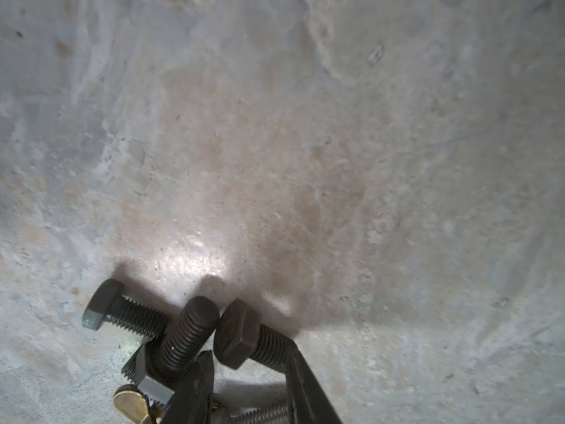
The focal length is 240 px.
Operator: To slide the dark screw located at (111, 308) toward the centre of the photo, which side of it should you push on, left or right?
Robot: left
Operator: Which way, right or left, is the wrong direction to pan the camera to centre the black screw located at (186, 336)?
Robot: right
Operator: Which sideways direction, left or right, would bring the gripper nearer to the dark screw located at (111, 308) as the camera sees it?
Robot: left
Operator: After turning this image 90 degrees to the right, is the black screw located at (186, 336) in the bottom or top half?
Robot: top
